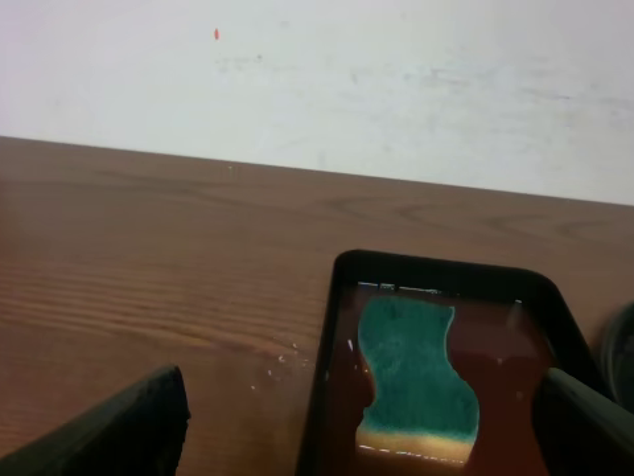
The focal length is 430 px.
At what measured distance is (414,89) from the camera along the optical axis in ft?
1.75

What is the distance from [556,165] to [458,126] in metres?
0.15

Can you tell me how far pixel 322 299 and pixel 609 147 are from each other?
1.477ft

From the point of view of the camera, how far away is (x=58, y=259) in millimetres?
411

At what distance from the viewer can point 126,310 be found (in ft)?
1.18

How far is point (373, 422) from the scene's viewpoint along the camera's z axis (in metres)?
0.24

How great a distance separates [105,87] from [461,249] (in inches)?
19.96

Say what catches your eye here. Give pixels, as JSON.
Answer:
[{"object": "brown tray", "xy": [326, 357]}]

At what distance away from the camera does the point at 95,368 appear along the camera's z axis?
1.008 feet

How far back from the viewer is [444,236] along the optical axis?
47.5 centimetres

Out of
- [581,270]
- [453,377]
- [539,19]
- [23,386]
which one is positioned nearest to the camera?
[453,377]

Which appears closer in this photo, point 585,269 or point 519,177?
point 585,269

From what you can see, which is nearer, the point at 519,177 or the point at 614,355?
the point at 614,355

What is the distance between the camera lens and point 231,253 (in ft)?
1.42

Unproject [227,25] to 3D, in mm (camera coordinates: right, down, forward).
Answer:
(-107, -258, 533)

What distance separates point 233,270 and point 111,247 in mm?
122

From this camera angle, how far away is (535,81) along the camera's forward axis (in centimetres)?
50.6

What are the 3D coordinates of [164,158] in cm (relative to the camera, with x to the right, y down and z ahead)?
(-21.1, -11.2, 62.4)
